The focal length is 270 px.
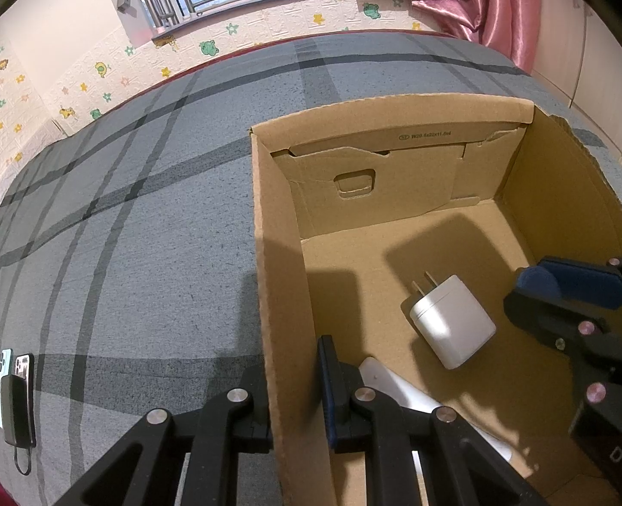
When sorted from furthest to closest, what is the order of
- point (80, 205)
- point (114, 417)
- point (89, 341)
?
point (80, 205)
point (89, 341)
point (114, 417)

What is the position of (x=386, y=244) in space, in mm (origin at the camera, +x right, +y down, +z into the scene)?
(62, -7, 211)

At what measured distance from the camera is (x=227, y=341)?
190mm

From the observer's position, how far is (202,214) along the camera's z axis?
0.896 feet

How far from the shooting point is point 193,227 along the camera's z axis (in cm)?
26.4

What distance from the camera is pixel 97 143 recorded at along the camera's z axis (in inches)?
20.38

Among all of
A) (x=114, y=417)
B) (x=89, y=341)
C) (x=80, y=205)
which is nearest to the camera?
(x=114, y=417)

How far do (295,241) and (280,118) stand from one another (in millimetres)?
71

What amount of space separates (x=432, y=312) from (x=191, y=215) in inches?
10.13

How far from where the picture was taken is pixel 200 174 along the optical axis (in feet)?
1.04

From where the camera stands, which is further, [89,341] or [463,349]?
[89,341]

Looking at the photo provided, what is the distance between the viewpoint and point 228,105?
1.375 ft

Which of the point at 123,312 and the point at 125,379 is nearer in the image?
the point at 125,379

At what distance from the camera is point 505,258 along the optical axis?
18.3cm

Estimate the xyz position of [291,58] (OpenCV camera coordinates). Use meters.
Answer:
(-0.039, -0.471, 0.510)

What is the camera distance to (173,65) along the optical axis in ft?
2.76

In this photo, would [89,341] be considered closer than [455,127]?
No

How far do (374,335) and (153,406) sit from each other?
0.615 ft

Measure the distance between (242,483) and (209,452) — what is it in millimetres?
133

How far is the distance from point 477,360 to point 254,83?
575 millimetres

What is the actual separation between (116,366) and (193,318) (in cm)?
10.2

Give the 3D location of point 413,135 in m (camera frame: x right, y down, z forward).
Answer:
(0.067, -0.077, 0.152)

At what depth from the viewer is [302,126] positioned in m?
0.14
